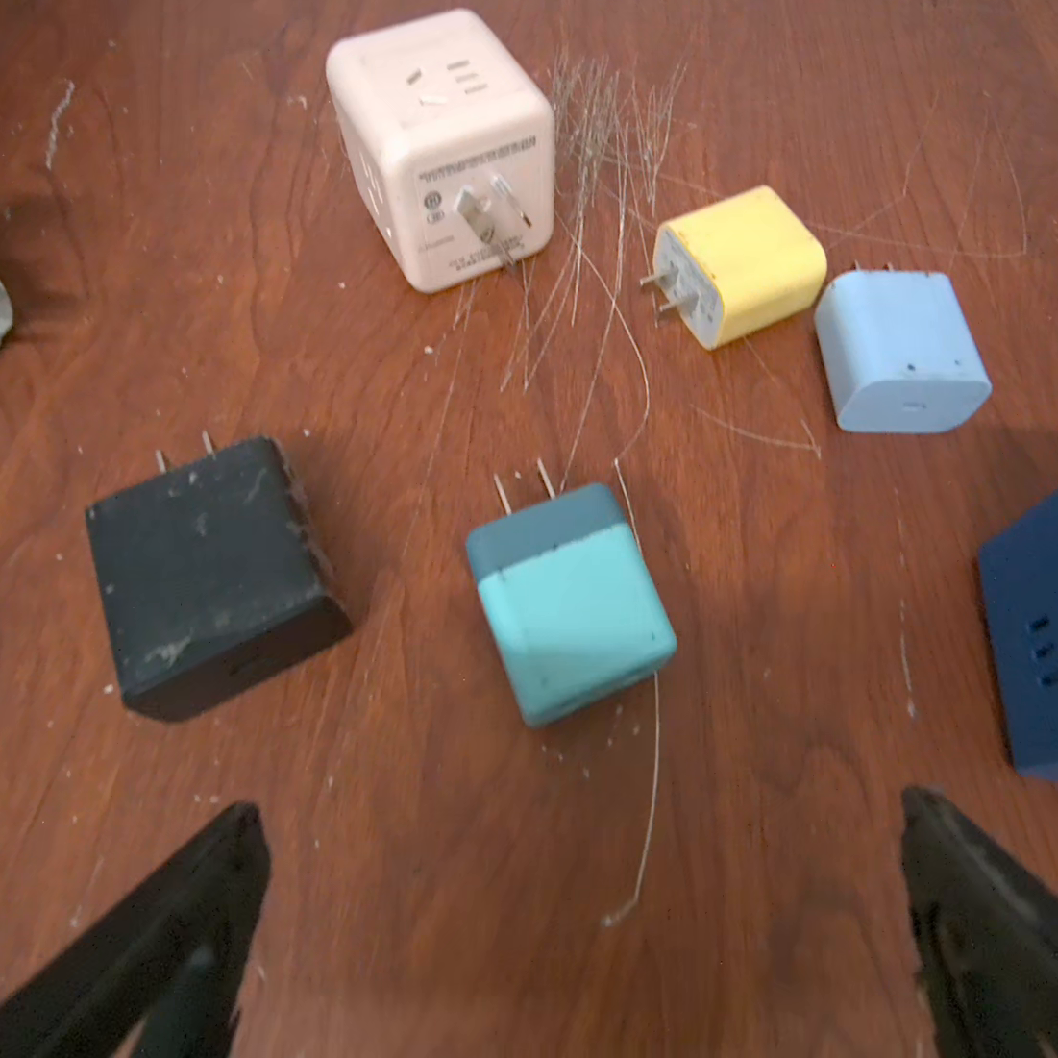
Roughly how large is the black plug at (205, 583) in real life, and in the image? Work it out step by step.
True size ~ 5.4 cm
Opposite edges: (161, 472), (247, 688)
Apparent size = sqrt((247 - 161)**2 + (688 - 472)**2) = 232 px
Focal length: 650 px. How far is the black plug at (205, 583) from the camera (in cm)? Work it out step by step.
Distance from the camera = focal length * true size / apparent size = 650 * 5.4 / 232 = 15.1 cm
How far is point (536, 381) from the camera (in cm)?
20.9
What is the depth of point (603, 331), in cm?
22.0
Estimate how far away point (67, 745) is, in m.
0.15
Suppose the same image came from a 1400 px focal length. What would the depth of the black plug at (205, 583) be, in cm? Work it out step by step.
Distance from the camera = focal length * true size / apparent size = 1400 * 5.4 / 232 = 32.6 cm
